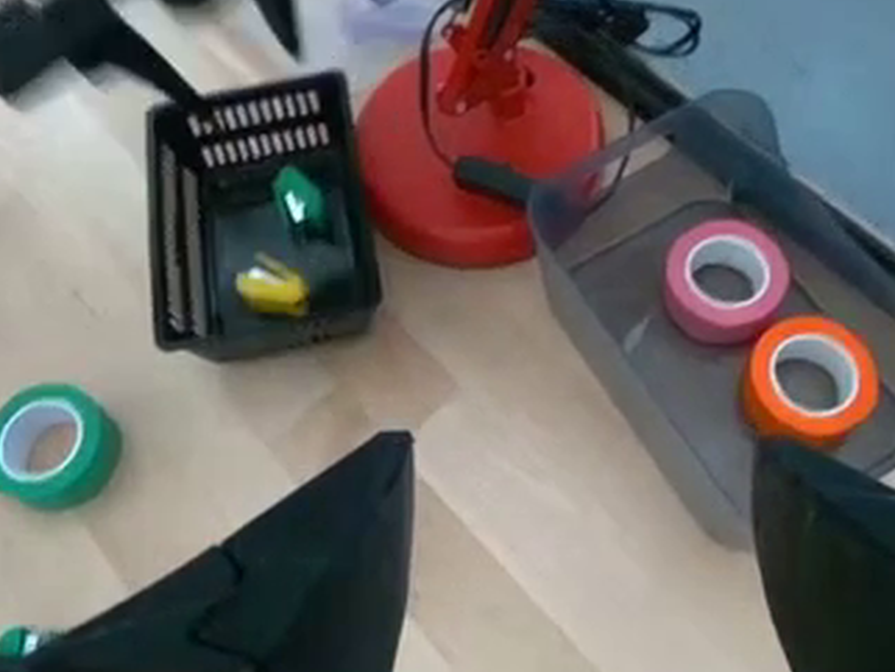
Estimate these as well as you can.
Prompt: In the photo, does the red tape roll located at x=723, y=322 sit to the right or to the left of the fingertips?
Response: right

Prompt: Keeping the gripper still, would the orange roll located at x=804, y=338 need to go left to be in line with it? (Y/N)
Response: Y

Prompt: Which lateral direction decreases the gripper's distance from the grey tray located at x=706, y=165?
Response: right

